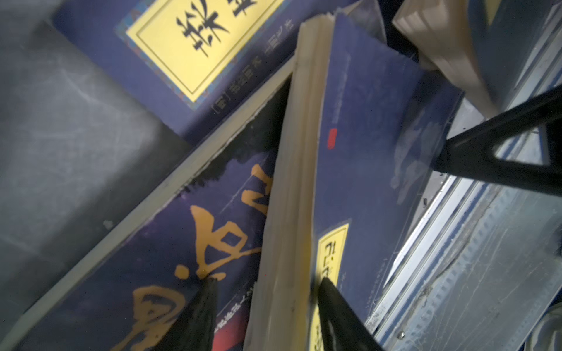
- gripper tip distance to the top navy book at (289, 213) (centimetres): 4
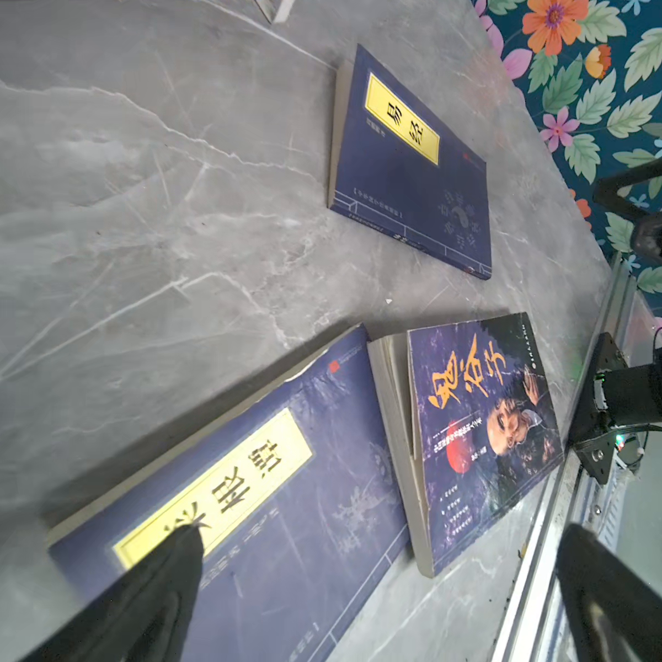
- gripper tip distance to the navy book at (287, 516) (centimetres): 12
